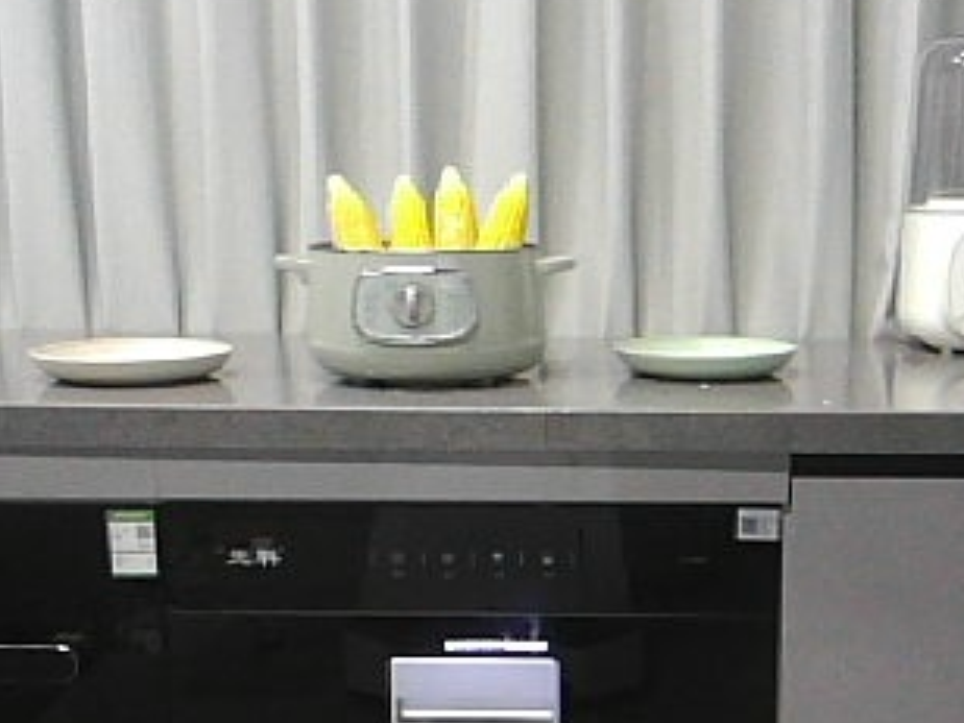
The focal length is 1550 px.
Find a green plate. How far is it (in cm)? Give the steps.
Position in the image: (705, 355)
Edge pixels: (621, 358), (793, 358)
Span in pixels = 793 - 621 = 172 px
Actual span ≈ 18.1 cm
Depth = focal length · actual span / span in pixels = 1550 · 18.1 / 172 = 163.1 cm
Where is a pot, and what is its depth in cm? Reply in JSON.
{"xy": [420, 317], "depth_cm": 149.2}
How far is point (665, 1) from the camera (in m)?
1.960
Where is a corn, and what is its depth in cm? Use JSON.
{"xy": [452, 214], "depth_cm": 166.4}
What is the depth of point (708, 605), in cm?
148.1
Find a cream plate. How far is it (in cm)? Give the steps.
Position in the image: (129, 358)
Edge pixels: (32, 361), (226, 361)
Span in pixels = 226 - 32 = 194 px
Actual span ≈ 18.4 cm
Depth = focal length · actual span / span in pixels = 1550 · 18.4 / 194 = 147.0 cm
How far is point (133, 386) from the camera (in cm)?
153.1
